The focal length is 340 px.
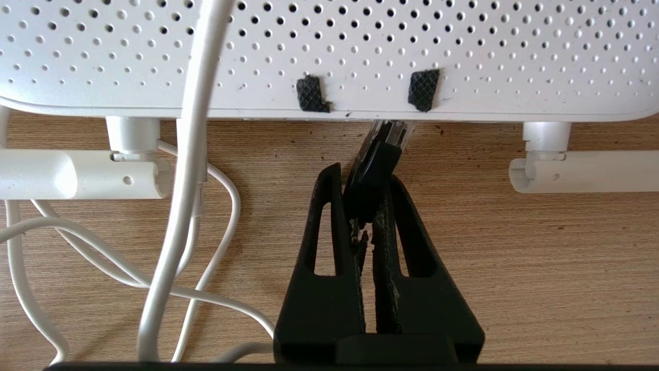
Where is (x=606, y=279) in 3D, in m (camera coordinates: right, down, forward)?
(0.132, 0.043, 0.157)

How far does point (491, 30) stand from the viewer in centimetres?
9.2

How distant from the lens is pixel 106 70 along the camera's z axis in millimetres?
84

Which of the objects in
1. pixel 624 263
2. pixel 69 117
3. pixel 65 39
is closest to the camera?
pixel 65 39

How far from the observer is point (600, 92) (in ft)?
0.325

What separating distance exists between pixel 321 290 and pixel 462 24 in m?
0.078

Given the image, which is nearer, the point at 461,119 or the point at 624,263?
the point at 461,119

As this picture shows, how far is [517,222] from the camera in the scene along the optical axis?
0.146 metres

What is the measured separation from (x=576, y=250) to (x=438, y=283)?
0.374 ft

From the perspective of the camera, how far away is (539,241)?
5.89 inches

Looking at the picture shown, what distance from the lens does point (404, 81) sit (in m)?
0.091

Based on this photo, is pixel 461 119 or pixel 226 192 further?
pixel 226 192

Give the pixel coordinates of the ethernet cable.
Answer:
(373, 172)

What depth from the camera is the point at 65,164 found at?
0.314 feet

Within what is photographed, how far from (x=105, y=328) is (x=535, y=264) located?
7.29 inches

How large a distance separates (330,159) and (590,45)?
0.088m

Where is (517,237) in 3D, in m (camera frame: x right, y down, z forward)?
(0.084, 0.021, 0.148)

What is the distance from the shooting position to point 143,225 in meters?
0.126
